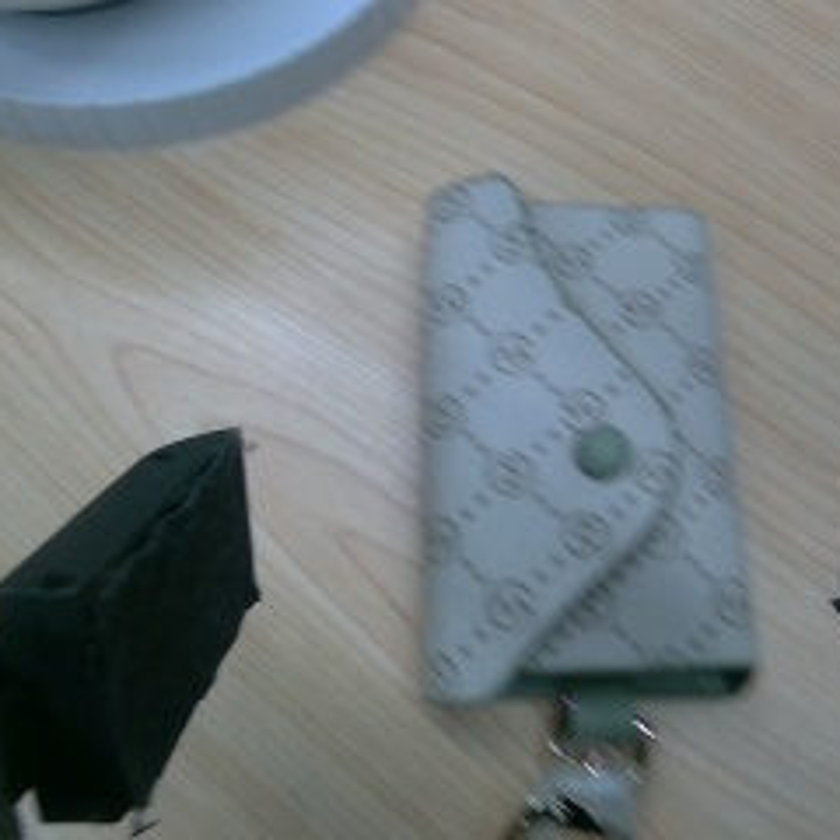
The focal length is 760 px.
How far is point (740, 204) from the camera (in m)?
0.192
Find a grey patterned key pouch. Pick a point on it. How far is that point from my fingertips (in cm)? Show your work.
Where the fingertips would meet: pixel (541, 463), depth ≈ 11.2 cm
Grey patterned key pouch: pixel (589, 603), depth ≈ 13.7 cm
Ahead = object depth - fingertip depth = 13.7 - 11.2 = 2.5 cm
Right of the fingertips ≈ 1.1 cm
Down from the fingertips ≈ 2.7 cm
Straight-line distance = √(ahead² + right² + down²) = √(2.5² + 1.1² + 2.7²) = 3.8 cm
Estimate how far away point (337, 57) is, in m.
0.193
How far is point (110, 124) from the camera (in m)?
0.182
